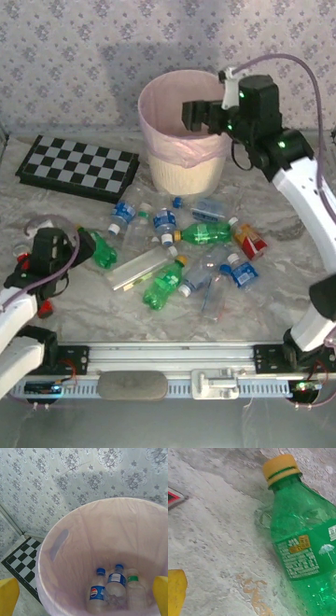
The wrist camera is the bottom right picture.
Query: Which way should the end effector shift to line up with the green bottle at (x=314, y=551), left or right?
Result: Horizontally, the green bottle at (x=314, y=551) is offset from the gripper to the right.
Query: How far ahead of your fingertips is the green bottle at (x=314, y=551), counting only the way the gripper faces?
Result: The remaining forward travel before the fingers are even with the green bottle at (x=314, y=551) is 3.4 centimetres.
